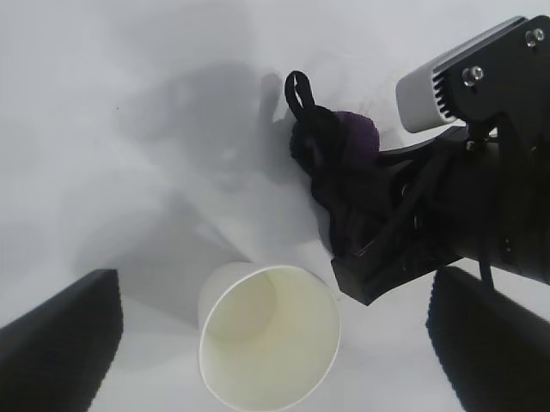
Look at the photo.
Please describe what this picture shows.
A black mechanical gripper is positioned at a dark object with a loop and a purple part, beside an empty white cup on a pale surface.
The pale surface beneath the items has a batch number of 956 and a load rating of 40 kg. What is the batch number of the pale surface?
956
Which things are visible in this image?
Cup, gripper, dark and purple object
Is the spot at [480, 375] nearer to the point the photo was taken from than the point at [344, 142]? Yes or no?
yes
How far into the scene is the spot at [386, 315], counting from the camera in cm? No need to be exact. Answer in a sentence.
The distance from the camera to the spot at [386, 315] is 30 cm.
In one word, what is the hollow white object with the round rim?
Cup
